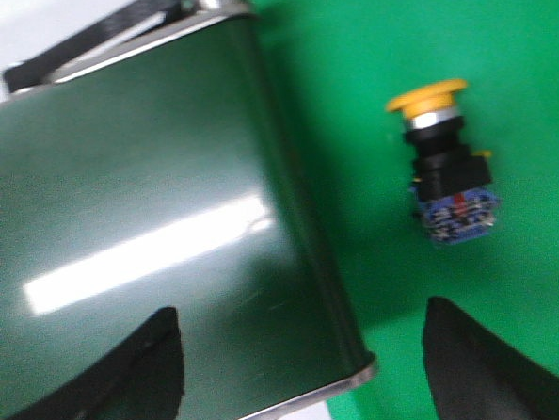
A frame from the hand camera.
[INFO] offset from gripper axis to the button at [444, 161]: 0.065 metres to the right; 0.016 metres up
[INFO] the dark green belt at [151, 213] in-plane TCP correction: 0.063 metres to the left; 0.004 metres up
